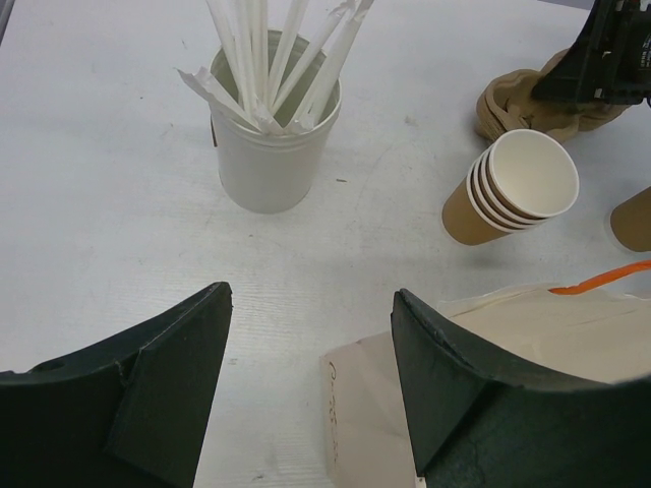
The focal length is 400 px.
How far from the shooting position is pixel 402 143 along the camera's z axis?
498 millimetres

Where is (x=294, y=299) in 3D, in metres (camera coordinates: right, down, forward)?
(-0.030, 0.053, 0.417)

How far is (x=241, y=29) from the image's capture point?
0.999 feet

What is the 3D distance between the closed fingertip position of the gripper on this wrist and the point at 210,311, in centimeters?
4.0

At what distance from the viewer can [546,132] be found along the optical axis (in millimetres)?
493

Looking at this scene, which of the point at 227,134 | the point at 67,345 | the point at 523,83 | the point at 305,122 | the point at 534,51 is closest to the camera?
the point at 305,122

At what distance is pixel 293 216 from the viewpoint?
0.445 meters

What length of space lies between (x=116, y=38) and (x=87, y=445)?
1.780 ft

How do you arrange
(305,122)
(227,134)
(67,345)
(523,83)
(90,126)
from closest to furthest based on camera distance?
(305,122) < (227,134) < (67,345) < (90,126) < (523,83)

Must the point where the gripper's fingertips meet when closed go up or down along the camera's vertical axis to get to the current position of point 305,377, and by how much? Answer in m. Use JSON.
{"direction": "down", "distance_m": 0.111}

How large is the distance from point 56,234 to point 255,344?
8.96 inches

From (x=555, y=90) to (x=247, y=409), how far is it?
48.1cm

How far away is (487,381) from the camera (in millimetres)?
64

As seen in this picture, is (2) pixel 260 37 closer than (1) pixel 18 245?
Yes

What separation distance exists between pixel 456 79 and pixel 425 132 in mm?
104

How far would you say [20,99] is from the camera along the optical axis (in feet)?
1.417

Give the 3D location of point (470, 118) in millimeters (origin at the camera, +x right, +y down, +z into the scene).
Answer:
(195, -173, 528)

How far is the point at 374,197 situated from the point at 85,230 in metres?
0.311

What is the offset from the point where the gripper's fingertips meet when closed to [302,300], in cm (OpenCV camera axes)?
(-1.7, 3.7, 26.9)

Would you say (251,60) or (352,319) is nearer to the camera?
(251,60)

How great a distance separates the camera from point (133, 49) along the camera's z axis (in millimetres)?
473

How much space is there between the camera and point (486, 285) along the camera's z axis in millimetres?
460

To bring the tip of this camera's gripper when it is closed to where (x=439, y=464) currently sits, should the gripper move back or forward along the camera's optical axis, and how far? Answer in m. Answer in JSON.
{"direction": "back", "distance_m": 0.064}

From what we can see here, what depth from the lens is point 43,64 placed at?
448mm

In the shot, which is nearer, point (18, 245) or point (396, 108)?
point (18, 245)

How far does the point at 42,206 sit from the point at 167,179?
124 millimetres

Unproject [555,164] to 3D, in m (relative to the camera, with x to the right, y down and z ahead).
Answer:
(0.220, -0.080, 0.374)
